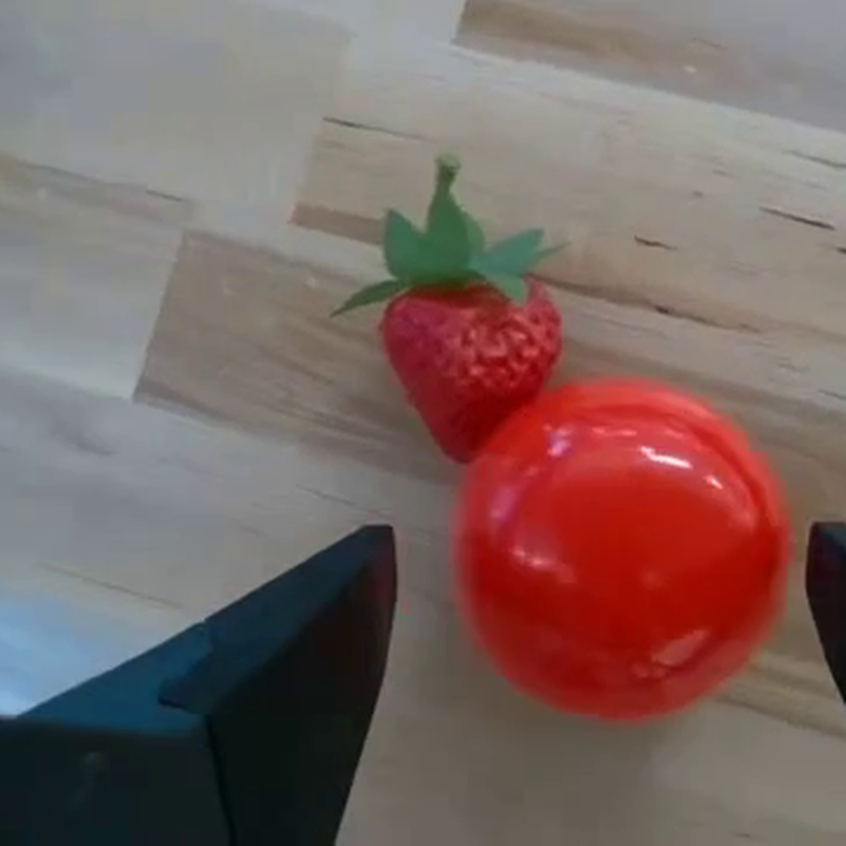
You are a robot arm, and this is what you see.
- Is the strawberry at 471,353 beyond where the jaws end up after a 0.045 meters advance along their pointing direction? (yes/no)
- no
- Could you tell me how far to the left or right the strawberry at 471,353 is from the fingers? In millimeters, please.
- left 22 millimeters
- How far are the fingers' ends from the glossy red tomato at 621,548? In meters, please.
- 0.005 meters
